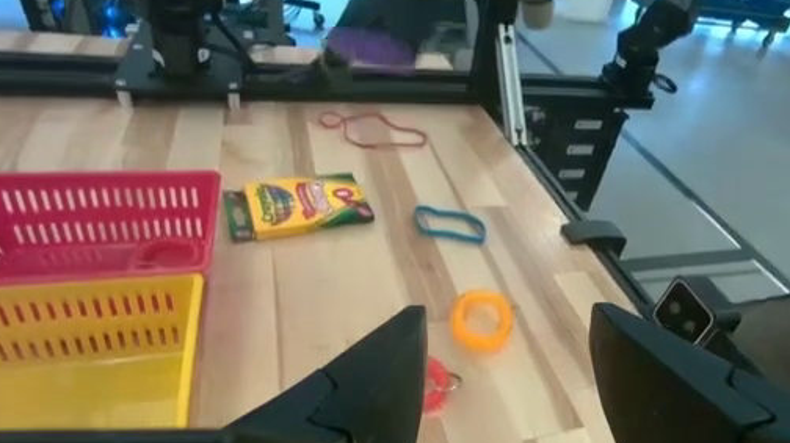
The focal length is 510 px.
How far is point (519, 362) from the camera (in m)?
0.351
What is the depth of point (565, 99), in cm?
71.9
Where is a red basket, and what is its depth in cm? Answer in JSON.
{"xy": [60, 226], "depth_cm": 35.3}
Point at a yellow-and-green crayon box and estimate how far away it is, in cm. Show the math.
Location: (282, 207)
Endpoints: (227, 215), (363, 195)
Size in pixels = √((363 - 227)² + (215 - 195)²) = 137 px
Real size ≈ 11.4 cm
Depth = focal length × real size / size in pixels = 510 × 11.4 / 137 = 42.4 cm
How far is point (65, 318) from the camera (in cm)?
27.6
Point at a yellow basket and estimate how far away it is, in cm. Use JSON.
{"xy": [80, 349], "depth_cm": 29.0}
